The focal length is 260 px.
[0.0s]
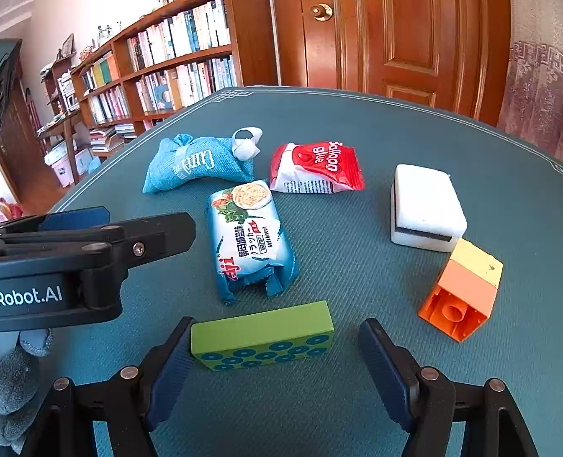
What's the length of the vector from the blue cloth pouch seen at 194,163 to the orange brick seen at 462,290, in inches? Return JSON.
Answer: {"answer_in": 7.9}
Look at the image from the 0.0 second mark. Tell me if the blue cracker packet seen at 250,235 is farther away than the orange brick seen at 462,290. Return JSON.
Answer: {"answer": true}
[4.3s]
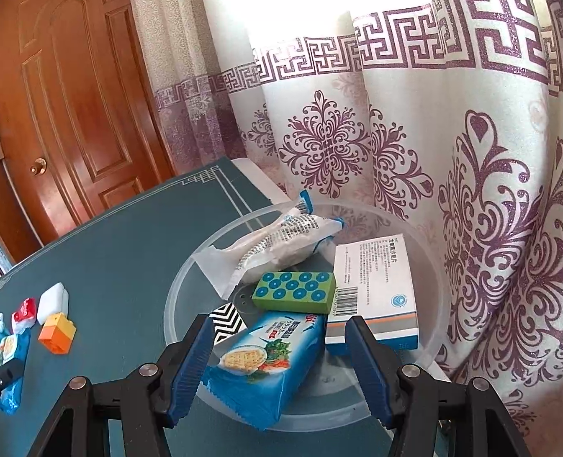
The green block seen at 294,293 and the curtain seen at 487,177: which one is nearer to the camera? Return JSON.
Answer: {"answer": "curtain"}
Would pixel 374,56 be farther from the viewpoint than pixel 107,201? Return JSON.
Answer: {"answer": false}
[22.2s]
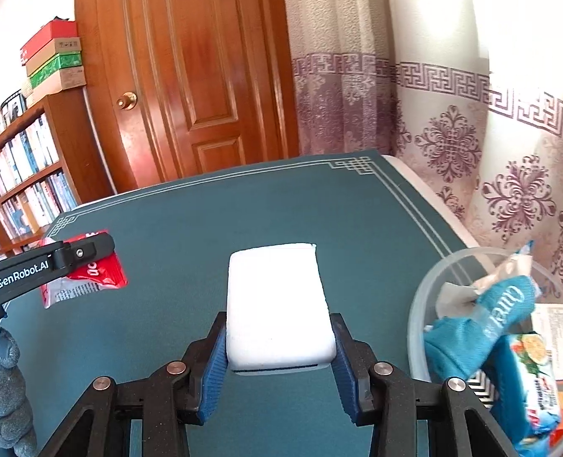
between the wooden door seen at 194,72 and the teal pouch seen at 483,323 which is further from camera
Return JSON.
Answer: {"answer": "wooden door"}
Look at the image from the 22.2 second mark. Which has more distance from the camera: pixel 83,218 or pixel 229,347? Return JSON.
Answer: {"answer": "pixel 83,218"}
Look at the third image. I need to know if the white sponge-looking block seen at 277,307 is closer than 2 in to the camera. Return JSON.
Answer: {"answer": false}
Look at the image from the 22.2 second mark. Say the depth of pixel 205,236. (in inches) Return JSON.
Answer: {"answer_in": 13.0}
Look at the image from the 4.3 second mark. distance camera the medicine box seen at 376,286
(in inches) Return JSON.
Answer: {"answer_in": 6.9}
